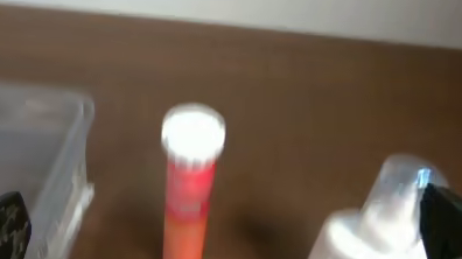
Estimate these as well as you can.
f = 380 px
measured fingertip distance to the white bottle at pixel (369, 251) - 0.141 m.
